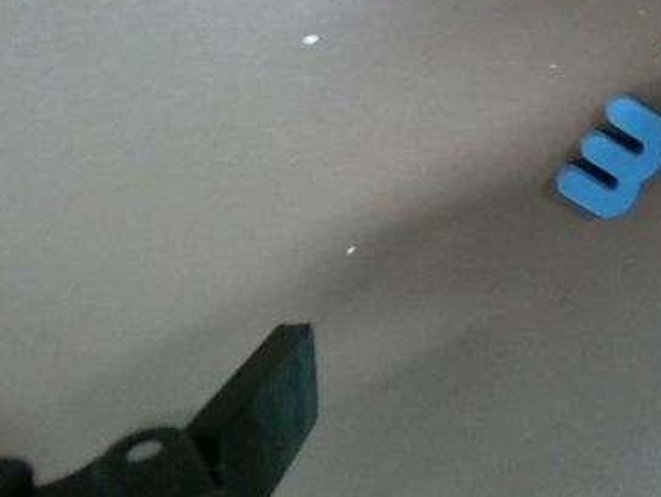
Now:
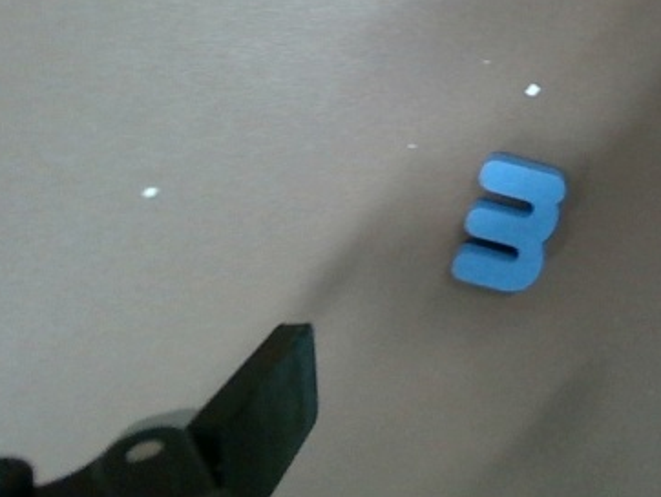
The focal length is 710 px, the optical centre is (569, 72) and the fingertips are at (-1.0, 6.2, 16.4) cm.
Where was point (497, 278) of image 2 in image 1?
[593, 201]
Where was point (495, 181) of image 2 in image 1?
[618, 117]
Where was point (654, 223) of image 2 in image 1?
out of view
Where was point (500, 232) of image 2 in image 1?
[609, 162]
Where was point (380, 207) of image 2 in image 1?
[509, 111]
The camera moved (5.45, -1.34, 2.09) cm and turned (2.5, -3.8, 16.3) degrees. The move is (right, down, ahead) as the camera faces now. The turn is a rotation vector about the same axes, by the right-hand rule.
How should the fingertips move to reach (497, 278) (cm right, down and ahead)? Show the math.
Same point in image 1: (593, 201)
Lens distortion: small
With the camera's turn undone = (593, 201) rotated by (-2.5, 3.8, -16.3) degrees = (680, 215)
Shift in x = 680 - 497 = 183 px
Pixels from centre = 680 - 569 = 111 px
Depth = (focal length × move right - pixels from centre × move ahead) / shift = (710 × 5.45 - 111 × 2.09) / 183 = (3869.5 - 231.99) / 183 = 3637.51 / 183 = 19.9 cm
Right of the camera = (x - centre x) × depth / focal length = (497 - 569) × 19.9 / 710 = -2.0 cm
Down from the camera = (y - centre y) × depth / focal length = (278 - 72) × 19.9 / 710 = 5.8 cm
Offset = (right, down, depth) - fingertips = (-2.0, 5.8, 19.9) - (-1.0, 6.2, 16.4) = (-1.0, -0.4, 3.5) cm
Would closing now pinch that exact spot? no
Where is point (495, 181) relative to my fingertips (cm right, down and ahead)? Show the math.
Same point in image 1: (618, 117)
Lens distortion: small
With the camera's turn undone = (618, 117) rotated by (-2.5, 3.8, -16.3) degrees = (680, 126)
Shift in x = 680 - 495 = 185 px
Pixels from centre = 680 - 569 = 111 px
Depth = (focal length × move right - pixels from centre × move ahead) / shift = (710 × 5.45 - 111 × 2.09) / 185 = (3869.5 - 231.99) / 185 = 3637.51 / 185 = 19.7 cm
Right of the camera = (x - centre x) × depth / focal length = (495 - 569) × 19.7 / 710 = -2.1 cm
Down from the camera = (y - centre y) × depth / focal length = (181 - 72) × 19.7 / 710 = 3.0 cm
Offset = (right, down, depth) - fingertips = (-2.1, 3.0, 19.7) - (-1.0, 6.2, 16.4) = (-1.1, -3.2, 3.3) cm
Would closing now pinch that exact spot? no
